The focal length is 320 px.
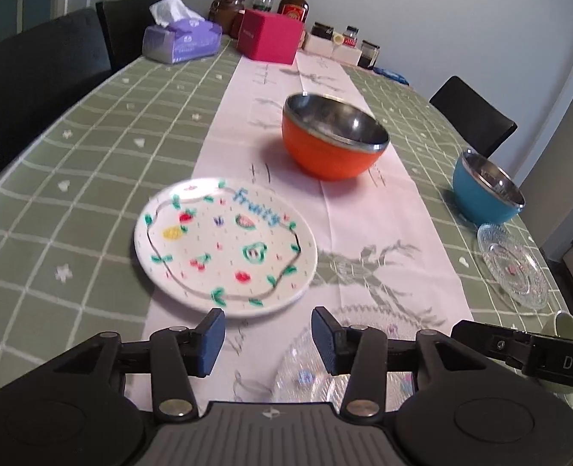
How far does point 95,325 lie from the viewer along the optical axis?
0.579 ft

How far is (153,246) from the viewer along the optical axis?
22.6 centimetres

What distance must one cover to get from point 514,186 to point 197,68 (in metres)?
0.612

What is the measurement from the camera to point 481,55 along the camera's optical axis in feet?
3.160

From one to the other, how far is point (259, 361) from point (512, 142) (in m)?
1.614

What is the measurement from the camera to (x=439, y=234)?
1.204ft

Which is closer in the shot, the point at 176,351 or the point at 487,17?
the point at 176,351

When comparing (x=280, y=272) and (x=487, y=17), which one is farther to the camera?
(x=487, y=17)

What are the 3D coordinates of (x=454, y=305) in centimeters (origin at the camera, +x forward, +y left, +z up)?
(28.6, -17.1, -7.2)

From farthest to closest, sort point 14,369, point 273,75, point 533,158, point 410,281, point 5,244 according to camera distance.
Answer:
1. point 533,158
2. point 273,75
3. point 410,281
4. point 5,244
5. point 14,369

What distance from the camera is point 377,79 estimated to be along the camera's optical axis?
90.6 cm

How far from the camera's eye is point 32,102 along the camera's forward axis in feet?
0.941

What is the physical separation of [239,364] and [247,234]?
114mm

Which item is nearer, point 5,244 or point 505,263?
point 5,244

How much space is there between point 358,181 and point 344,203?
59 millimetres

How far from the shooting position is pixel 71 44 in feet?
1.163

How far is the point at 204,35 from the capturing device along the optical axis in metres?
0.570

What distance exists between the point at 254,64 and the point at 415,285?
1.983 feet

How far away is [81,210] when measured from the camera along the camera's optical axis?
23.8 cm

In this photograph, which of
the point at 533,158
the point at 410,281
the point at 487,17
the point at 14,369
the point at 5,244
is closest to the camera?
the point at 14,369

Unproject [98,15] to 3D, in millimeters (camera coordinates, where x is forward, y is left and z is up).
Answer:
(442, 366, 440)

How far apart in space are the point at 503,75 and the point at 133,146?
4.686ft

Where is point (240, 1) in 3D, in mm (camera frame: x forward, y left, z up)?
(799, 133, 724)
